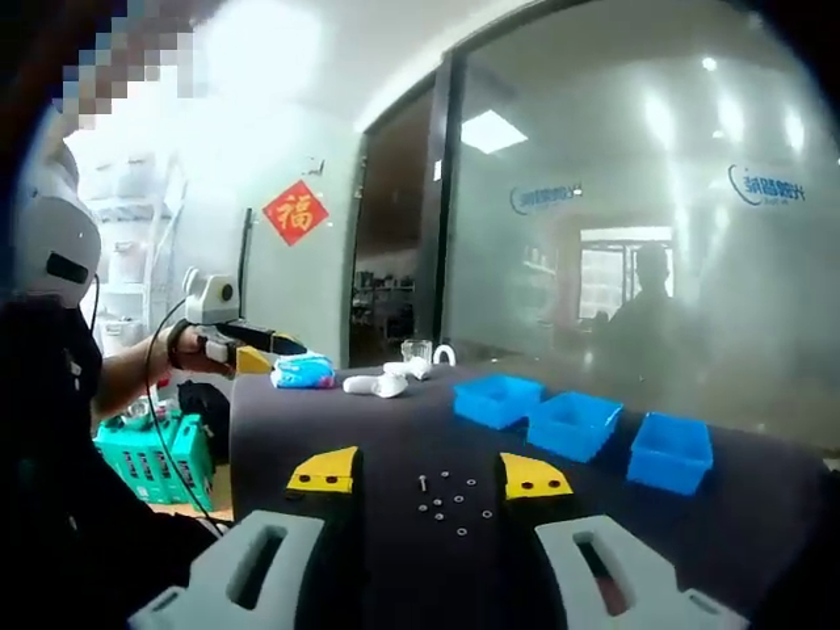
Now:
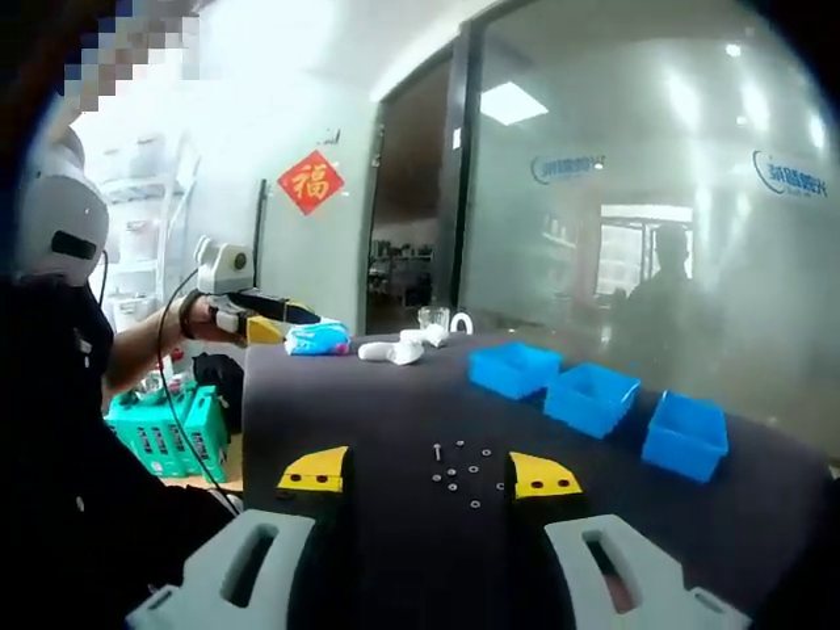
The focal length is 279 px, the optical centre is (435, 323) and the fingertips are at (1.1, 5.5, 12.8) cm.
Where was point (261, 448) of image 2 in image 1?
[249, 479]
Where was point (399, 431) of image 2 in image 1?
[385, 463]
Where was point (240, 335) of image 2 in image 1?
[229, 365]
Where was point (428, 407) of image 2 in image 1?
[413, 439]
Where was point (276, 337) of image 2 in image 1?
[264, 367]
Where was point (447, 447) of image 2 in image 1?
[433, 478]
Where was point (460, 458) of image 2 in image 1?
[445, 489]
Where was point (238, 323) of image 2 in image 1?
[227, 353]
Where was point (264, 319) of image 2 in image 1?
[253, 349]
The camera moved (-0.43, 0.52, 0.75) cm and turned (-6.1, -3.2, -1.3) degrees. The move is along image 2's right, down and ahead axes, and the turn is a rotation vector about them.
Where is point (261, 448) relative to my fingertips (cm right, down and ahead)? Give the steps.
Same point in image 1: (249, 479)
Lens distortion: too large to triangulate
Depth by eye: about 23.7 cm
Right of the camera: about -18.9 cm
Down from the camera: about 13.6 cm
From the fingertips = (right, down, depth) - fingertips = (-18.9, 13.6, 23.7) - (1.1, 5.5, 12.8) = (-20.0, 8.1, 10.9) cm
Would closing now pinch that exact spot? no
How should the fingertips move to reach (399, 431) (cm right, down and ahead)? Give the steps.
Same point in image 1: (385, 463)
Lens distortion: small
With the camera's turn undone = (385, 463) rotated by (6.1, 3.2, 1.3) degrees = (400, 426)
Disparity in y = 426 - 431 = -5 px, too small to triangulate
Depth by eye: about 32.0 cm
Right of the camera: about -4.4 cm
Down from the camera: about 13.1 cm
From the fingertips = (right, down, depth) - fingertips = (-4.4, 13.1, 32.0) - (1.1, 5.5, 12.8) = (-5.5, 7.6, 19.2) cm
Would closing now pinch that exact spot? no
